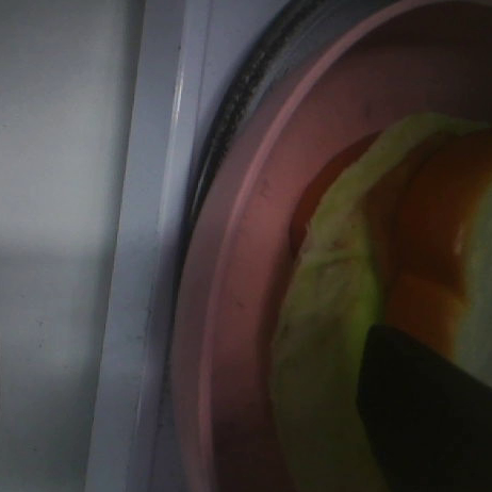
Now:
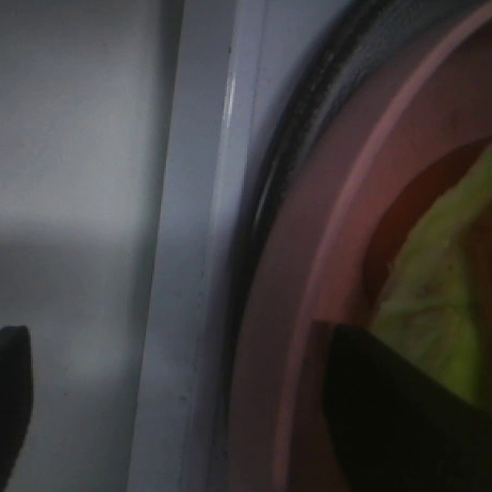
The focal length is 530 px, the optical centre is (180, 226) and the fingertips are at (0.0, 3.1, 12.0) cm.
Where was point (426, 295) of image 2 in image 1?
[335, 249]
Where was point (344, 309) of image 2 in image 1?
[273, 264]
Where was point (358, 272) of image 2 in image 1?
[285, 233]
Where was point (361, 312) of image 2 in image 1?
[287, 266]
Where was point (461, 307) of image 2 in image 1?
[362, 259]
